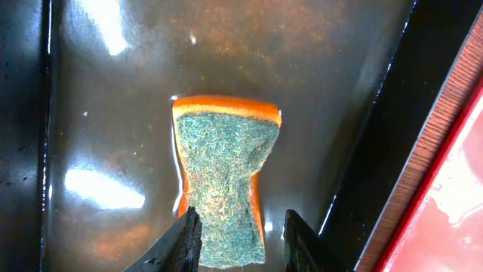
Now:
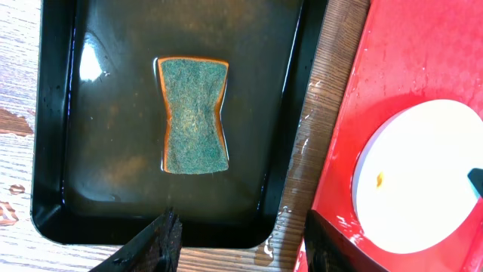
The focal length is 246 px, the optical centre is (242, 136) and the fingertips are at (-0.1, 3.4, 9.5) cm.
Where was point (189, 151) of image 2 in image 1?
[211, 241]
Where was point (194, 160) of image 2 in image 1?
[218, 253]
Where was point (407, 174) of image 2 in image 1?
out of view
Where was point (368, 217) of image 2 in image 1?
out of view
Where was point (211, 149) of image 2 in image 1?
[243, 236]
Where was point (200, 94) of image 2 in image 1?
[234, 166]
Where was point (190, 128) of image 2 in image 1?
[215, 214]
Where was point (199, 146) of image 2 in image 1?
[227, 236]
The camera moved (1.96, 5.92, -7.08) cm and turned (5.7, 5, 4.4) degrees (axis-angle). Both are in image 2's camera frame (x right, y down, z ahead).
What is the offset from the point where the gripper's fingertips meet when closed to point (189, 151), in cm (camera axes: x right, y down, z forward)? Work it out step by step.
In image 1: (211, 241)
Lens distortion: small
Without the rotation = (211, 241) rotated by (-5.7, -5, -4.4) degrees = (196, 276)
Disparity in y = 276 - 151 = 125 px
Pixels from centre = 276 - 136 = 140 px
Depth = (focal length * move down - pixels from centre * move ahead) / disparity = (246 * 5.92 - 140 * (-7.08)) / 125 = (1456.32 - (-991.2)) / 125 = 2447.52 / 125 = 19.6 cm
Right of the camera = (x - centre x) * depth / focal length = (189 - 242) * 19.6 / 246 = -4.2 cm
Down from the camera = (y - centre y) * depth / focal length = (151 - 136) * 19.6 / 246 = 1.2 cm
Offset = (right, down, depth) - fingertips = (-4.2, 1.2, 19.6) - (-0.1, 3.4, 9.5) = (-4.1, -2.2, 10.1) cm
Between the fingers? no
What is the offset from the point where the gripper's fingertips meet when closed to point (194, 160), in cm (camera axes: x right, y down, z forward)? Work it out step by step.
In image 1: (218, 253)
Lens distortion: small
Without the rotation = (218, 253) rotated by (-5.7, -5, -4.4) degrees = (205, 289)
Disparity in y = 289 - 160 = 129 px
Pixels from centre = 289 - 136 = 153 px
Depth = (focal length * move down - pixels from centre * move ahead) / disparity = (246 * 5.92 - 153 * (-7.08)) / 129 = (1456.32 - (-1083.24)) / 129 = 2539.56 / 129 = 19.7 cm
Right of the camera = (x - centre x) * depth / focal length = (194 - 242) * 19.7 / 246 = -3.8 cm
Down from the camera = (y - centre y) * depth / focal length = (160 - 136) * 19.7 / 246 = 1.9 cm
Offset = (right, down, depth) - fingertips = (-3.8, 1.9, 19.7) - (-0.1, 3.4, 9.5) = (-3.7, -1.5, 10.2) cm
Between the fingers? no
